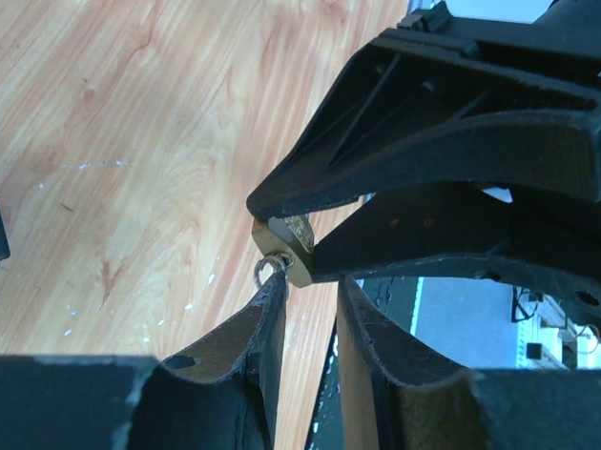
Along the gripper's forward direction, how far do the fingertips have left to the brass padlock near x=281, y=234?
21 mm
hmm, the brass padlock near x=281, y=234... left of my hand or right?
left
